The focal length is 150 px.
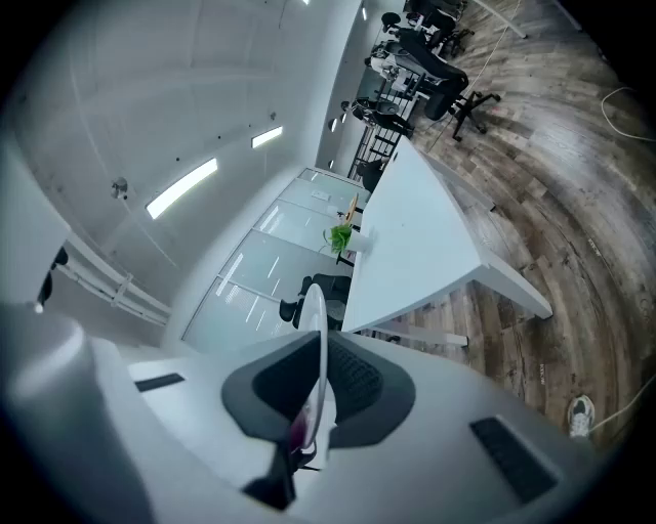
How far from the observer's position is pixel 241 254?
2.58 metres

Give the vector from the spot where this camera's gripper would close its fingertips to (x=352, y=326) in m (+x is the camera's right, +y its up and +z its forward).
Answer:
(0.102, -0.207, 0.444)

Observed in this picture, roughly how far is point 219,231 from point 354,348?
3.43 meters

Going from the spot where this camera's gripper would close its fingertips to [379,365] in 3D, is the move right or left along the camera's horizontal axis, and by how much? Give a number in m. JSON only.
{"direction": "right", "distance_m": 0.032}

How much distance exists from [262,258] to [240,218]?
114.6 centimetres

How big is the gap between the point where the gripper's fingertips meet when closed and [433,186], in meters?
0.41

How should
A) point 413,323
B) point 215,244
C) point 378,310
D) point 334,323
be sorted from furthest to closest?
point 215,244, point 334,323, point 413,323, point 378,310

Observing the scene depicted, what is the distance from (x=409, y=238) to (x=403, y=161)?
1.466 ft

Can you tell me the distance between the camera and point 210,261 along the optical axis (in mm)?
2378

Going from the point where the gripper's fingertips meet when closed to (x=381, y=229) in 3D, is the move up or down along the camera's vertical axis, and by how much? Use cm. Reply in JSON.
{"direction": "up", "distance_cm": 17.3}

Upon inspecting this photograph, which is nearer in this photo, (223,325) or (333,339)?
(333,339)

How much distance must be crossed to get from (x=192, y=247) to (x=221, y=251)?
0.67 m

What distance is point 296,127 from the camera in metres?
3.62

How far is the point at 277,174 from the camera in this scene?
154.57 inches

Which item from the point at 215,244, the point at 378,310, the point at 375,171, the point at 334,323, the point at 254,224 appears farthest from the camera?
the point at 254,224

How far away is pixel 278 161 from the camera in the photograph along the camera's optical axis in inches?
160.92

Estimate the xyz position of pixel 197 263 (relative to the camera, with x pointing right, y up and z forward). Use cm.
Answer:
(-232.4, -9.3, 229.7)

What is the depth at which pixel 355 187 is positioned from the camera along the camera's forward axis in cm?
422.1

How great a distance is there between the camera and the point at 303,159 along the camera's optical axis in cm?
438.4

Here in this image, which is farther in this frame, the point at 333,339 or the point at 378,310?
the point at 378,310

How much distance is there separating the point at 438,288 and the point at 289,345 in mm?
250

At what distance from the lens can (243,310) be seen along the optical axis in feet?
6.96

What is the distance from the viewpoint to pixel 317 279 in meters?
2.29

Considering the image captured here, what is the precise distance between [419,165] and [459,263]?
0.40m

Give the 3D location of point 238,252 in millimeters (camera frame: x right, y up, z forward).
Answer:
(-1609, 112, 2585)

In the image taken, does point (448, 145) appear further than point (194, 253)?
No

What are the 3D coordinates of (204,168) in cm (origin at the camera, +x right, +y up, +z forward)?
(-171.4, 126.6, 164.4)
